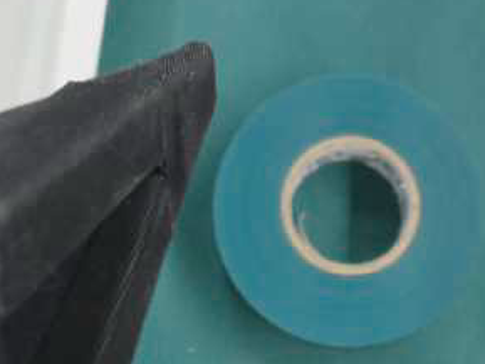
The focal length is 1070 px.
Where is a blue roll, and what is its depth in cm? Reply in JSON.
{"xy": [329, 119], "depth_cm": 29.1}
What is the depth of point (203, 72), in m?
0.16
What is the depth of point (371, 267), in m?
0.28
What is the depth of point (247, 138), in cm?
28.7
